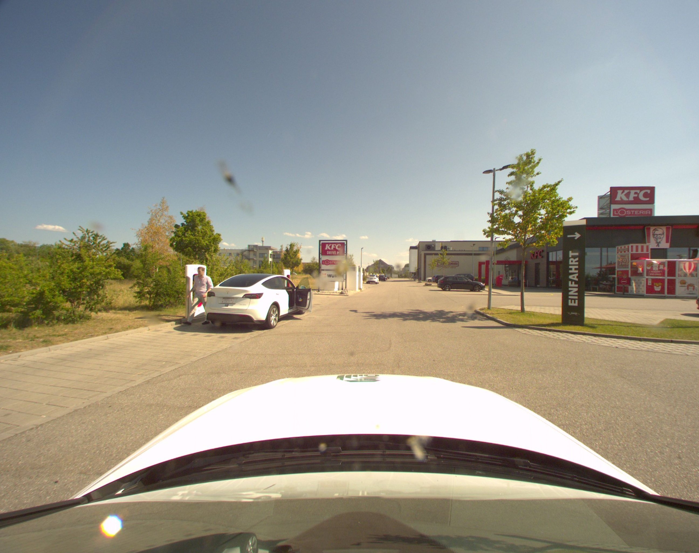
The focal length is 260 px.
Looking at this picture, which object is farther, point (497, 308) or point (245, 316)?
point (497, 308)

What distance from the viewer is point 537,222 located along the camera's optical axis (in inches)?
385

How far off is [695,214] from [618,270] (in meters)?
9.57

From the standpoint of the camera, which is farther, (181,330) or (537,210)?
(537,210)

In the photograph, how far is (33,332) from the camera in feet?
19.8

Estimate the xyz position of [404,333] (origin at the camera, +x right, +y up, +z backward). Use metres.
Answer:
(1.31, -1.52, -6.88)

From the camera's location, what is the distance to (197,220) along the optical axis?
16583 millimetres

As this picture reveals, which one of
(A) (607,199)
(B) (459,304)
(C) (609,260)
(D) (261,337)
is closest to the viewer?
(D) (261,337)

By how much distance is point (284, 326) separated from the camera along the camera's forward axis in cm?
797

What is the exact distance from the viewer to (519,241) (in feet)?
31.6

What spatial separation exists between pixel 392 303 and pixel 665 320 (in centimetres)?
997

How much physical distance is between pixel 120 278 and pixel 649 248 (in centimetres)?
3066

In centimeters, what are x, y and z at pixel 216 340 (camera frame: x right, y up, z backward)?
(-339, -159, -643)

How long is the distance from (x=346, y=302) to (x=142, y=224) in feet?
70.3

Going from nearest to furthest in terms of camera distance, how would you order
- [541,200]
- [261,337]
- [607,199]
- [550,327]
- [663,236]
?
[261,337] → [550,327] → [541,200] → [663,236] → [607,199]

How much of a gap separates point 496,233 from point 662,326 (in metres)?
5.69

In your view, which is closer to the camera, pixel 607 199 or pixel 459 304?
pixel 459 304

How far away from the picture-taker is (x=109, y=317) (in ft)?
26.6

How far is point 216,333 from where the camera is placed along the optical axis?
6.99m

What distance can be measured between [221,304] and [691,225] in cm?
3738

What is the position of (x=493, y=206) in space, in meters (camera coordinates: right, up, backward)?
(5.85, 2.82, -10.99)

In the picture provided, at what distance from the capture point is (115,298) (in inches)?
321

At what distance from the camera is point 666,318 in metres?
9.16
